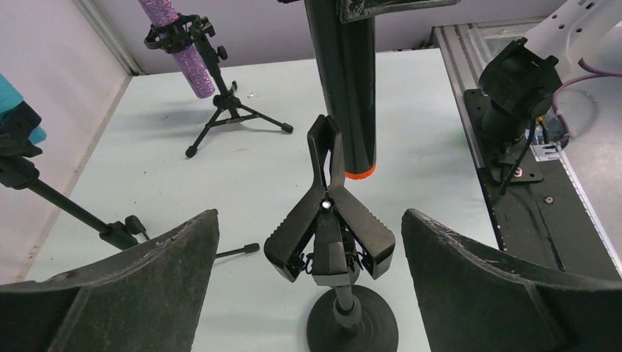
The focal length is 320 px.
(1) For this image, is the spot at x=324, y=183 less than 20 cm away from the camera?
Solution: Yes
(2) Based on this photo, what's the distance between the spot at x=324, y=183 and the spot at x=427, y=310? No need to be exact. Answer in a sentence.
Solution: The vector from the spot at x=324, y=183 to the spot at x=427, y=310 has a length of 6 cm.
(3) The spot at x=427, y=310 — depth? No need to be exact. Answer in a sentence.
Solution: From the lens, the spot at x=427, y=310 is about 11 cm away.
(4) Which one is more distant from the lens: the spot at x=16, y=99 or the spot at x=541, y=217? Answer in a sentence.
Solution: Ranking the spot at x=16, y=99 and the spot at x=541, y=217 by depth, the farther comes out as the spot at x=541, y=217.
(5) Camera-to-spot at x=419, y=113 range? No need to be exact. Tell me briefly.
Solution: The spot at x=419, y=113 sits 57 cm from the camera.
